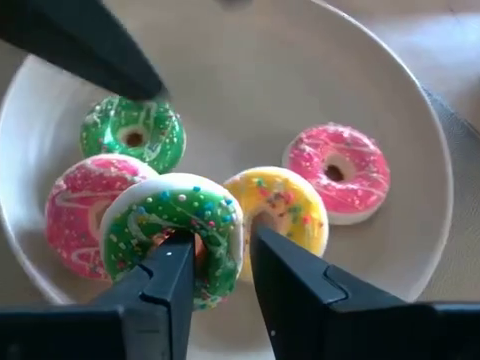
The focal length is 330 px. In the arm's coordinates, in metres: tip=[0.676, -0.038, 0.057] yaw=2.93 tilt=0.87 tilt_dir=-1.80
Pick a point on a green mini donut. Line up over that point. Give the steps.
Green mini donut: pixel (175, 207)
Going straight down, the gripper lands at: (226, 236)
Error right in the picture ≈ -0.016 m
Error up in the picture ≈ 0.001 m
Picture right, in the arm's axes = (cos(yaw), sin(yaw)) = (cos(2.93), sin(2.93)) = (-0.978, 0.210)
Picture up, in the arm's axes = (-sin(yaw), cos(yaw)) = (-0.210, -0.978)
Move = error right × picture right + error up × picture up = -0.016 × (-0.978, 0.210) + 0.001 × (-0.210, -0.978) = (0.015, -0.004) m
Target = tip + move = (0.676, -0.038) + (0.015, -0.004) = (0.691, -0.042) m
Length of the move = √(0.015² + (-0.004)²) = 0.016 m
Lined up to begin with (within 0.02 m)? 0.016 < 0.02, so yes
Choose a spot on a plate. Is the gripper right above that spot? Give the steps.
Plate: pixel (391, 111)
Going straight down, the gripper lands at: (226, 236)
Error right in the picture ≈ 0.088 m
Error up in the picture ≈ 0.074 m
Picture right, in the arm's axes = (cos(yaw), sin(yaw)) = (cos(2.93), sin(2.93)) = (-0.978, 0.210)
Picture up, in the arm's axes = (-sin(yaw), cos(yaw)) = (-0.210, -0.978)
Move = error right × picture right + error up × picture up = 0.088 × (-0.978, 0.210) + 0.074 × (-0.210, -0.978) = (-0.102, -0.054) m
Target = tip + move = (0.676, -0.038) + (-0.102, -0.054) = (0.574, -0.092) m
Length of the move = √((-0.102)² + (-0.054)²) = 0.115 m
Lined up (within 0.02 m)? 0.115 ≥ 0.02, so no
